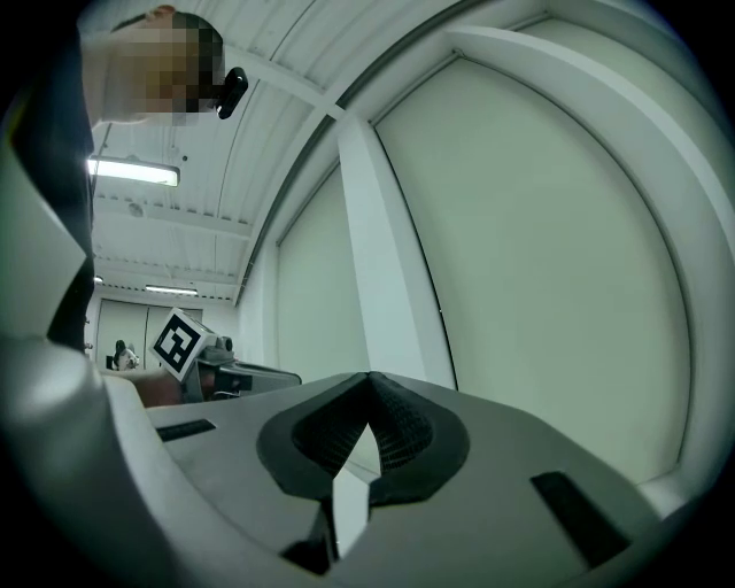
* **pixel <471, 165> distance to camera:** 53.3 centimeters
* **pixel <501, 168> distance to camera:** 45.3 centimeters
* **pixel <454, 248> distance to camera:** 57.8 centimeters
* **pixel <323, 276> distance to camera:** 119.3 centimeters
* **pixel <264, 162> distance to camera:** 139.0 centimeters
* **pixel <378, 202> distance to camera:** 63.2 centimeters
